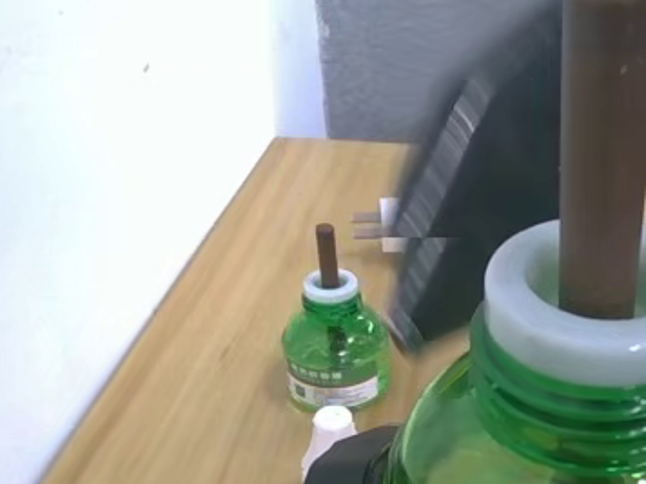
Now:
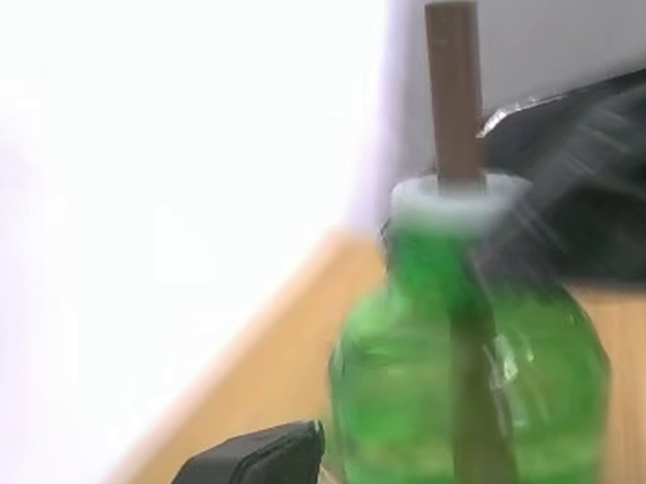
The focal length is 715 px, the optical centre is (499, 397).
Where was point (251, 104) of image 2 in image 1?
[161, 2]
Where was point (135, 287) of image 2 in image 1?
[63, 216]
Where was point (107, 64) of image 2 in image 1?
out of view
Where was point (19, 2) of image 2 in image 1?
out of view
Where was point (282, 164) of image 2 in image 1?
[208, 72]
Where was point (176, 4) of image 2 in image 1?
out of view
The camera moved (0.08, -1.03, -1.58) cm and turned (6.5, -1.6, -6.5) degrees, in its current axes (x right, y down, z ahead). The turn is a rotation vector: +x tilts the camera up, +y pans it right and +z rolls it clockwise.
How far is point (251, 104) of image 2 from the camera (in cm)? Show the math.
Same point in image 1: (161, 2)
Lens distortion: too large to triangulate
Estimated depth ~ 38.3 cm
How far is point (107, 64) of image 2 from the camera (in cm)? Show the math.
Same point in image 1: out of view, so can't triangulate
Estimated depth ~ 25.6 cm
